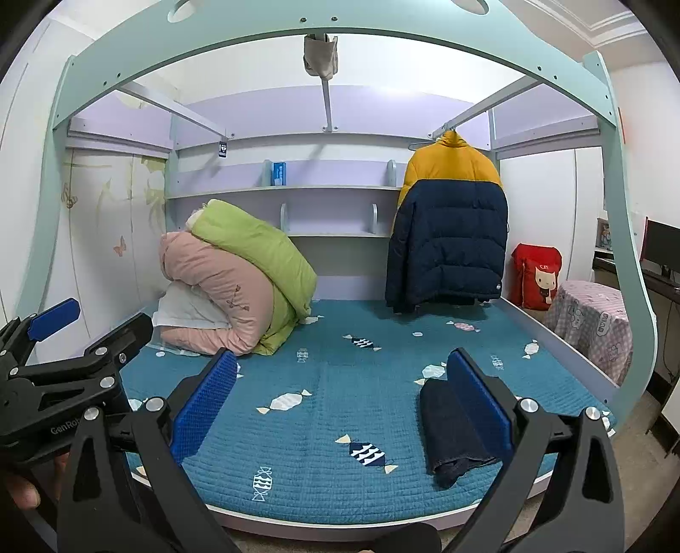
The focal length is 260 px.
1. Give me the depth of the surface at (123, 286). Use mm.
Estimated at 881 millimetres.
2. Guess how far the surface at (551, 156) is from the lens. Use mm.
Looks like 1182 millimetres.
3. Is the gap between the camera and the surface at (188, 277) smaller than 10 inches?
Nope.
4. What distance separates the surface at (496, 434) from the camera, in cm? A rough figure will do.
I'd say 6 centimetres.
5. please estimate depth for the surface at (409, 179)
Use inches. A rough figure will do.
The depth is 38 inches.
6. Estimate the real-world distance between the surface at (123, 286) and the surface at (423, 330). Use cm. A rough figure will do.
Somewhere around 137 centimetres.
